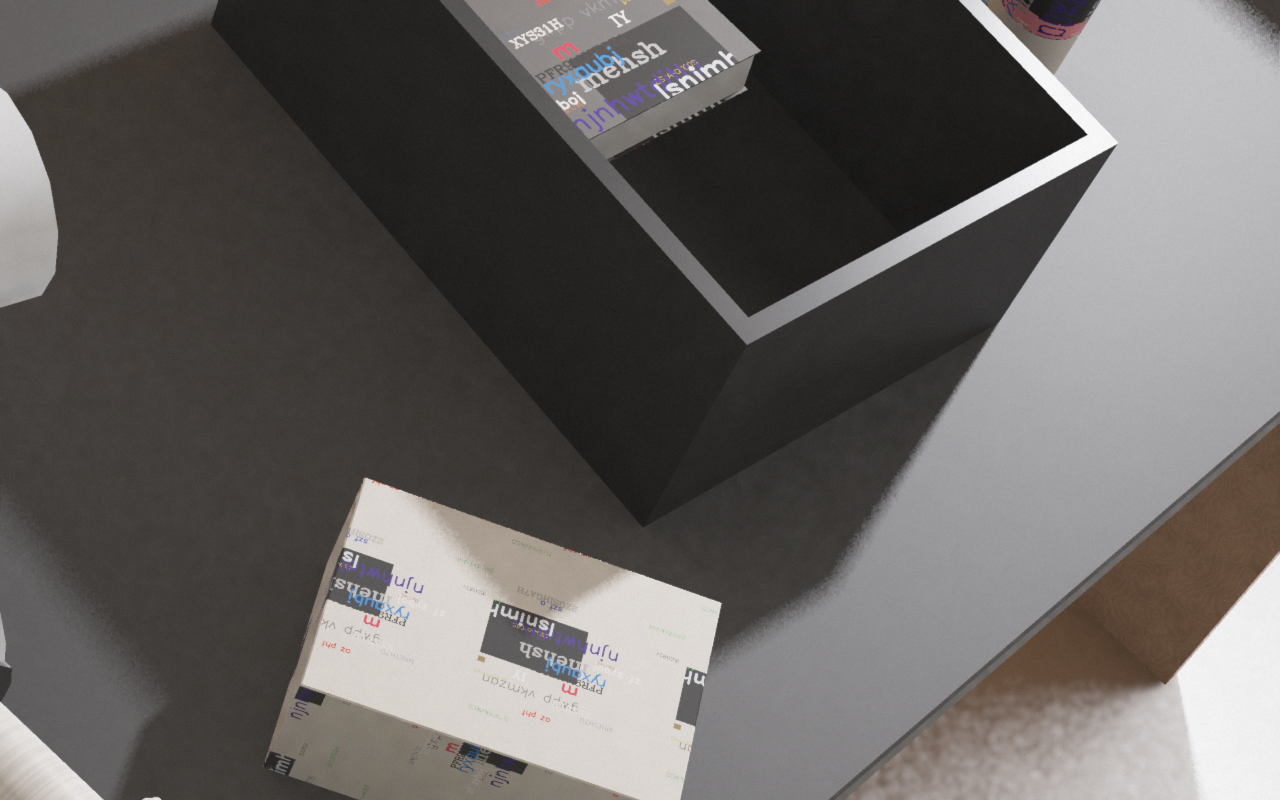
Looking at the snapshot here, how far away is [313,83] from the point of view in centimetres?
180.1

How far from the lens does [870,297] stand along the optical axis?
1.69m

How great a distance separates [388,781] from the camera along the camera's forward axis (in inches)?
61.61

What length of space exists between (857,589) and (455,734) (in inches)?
12.55

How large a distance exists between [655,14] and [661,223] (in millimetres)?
185

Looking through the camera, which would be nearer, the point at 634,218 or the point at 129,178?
the point at 634,218

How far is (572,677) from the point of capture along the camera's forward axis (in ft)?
5.14

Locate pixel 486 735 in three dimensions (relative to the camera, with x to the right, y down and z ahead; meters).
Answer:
(-0.074, 0.161, 1.531)

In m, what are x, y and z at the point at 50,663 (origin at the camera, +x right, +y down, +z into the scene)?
(-0.291, 0.130, 1.574)

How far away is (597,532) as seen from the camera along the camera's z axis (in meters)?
1.73

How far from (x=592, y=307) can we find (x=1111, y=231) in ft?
1.45

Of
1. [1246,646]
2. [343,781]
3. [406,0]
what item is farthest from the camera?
[1246,646]

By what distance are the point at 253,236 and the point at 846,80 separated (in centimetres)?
37.9

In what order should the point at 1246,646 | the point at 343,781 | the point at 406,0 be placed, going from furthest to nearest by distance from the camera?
1. the point at 1246,646
2. the point at 406,0
3. the point at 343,781

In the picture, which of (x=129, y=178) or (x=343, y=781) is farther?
(x=129, y=178)

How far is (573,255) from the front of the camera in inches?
66.41

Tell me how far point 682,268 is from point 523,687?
23.3cm

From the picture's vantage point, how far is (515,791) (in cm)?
155.1

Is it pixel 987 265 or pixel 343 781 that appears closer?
pixel 343 781

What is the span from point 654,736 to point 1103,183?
615mm

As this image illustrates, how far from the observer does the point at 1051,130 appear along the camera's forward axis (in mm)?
1801

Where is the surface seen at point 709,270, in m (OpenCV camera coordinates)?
(0.041, -0.076, 1.861)

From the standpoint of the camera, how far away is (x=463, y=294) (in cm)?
177.6
